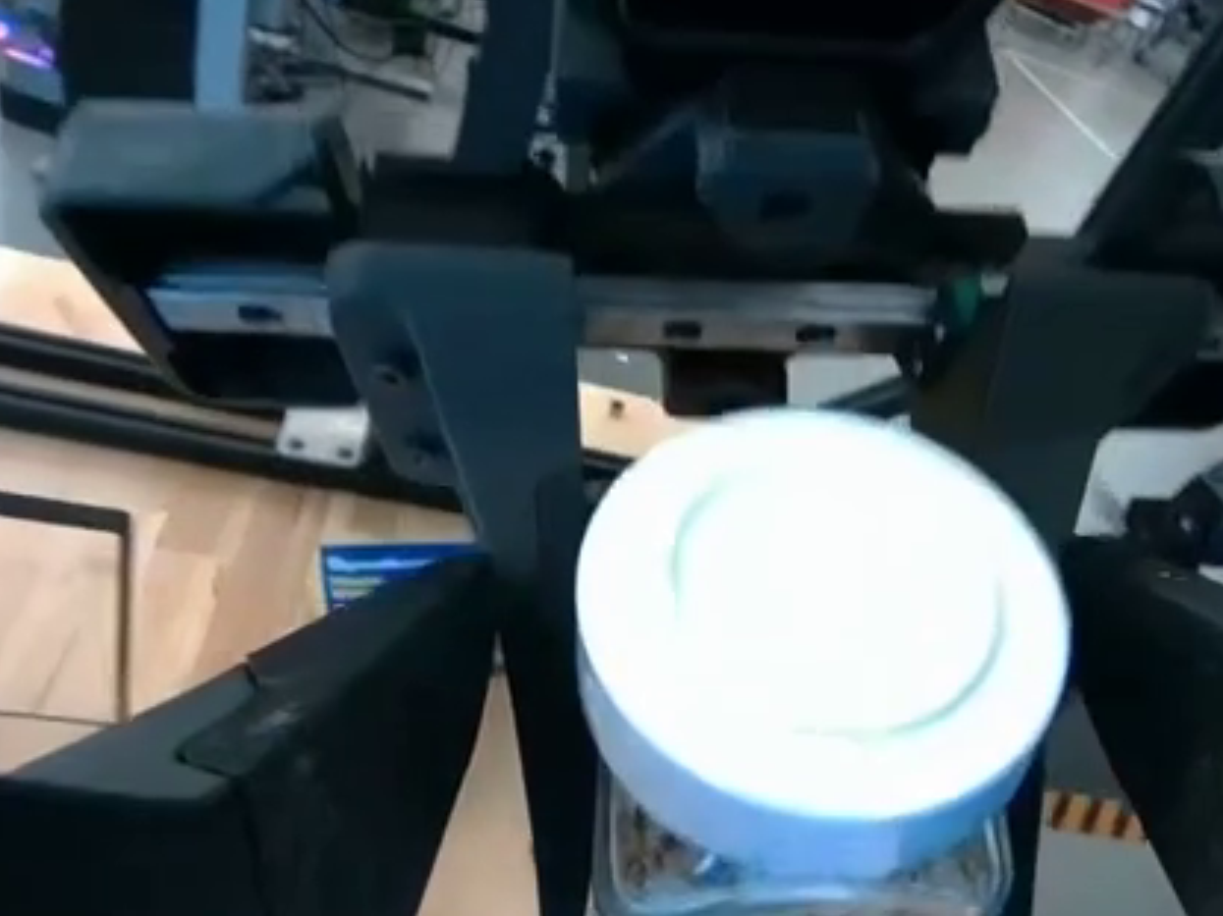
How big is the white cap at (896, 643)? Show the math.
Physical size ≈ 4.4 cm
Opposite edges: (582, 643), (1068, 643)
Size in the image = 1068 - 582 = 486 px
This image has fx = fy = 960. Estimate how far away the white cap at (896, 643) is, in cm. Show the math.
Distance = focal length * physical size / size in the image = 960 * 4.4 / 486 = 8.7 cm
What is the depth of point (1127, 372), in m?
0.12
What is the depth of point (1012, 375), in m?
0.12
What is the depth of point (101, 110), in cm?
11.8
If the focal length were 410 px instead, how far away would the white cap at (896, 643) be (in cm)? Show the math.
Distance = focal length * physical size / size in the image = 410 * 4.4 / 486 = 3.7 cm
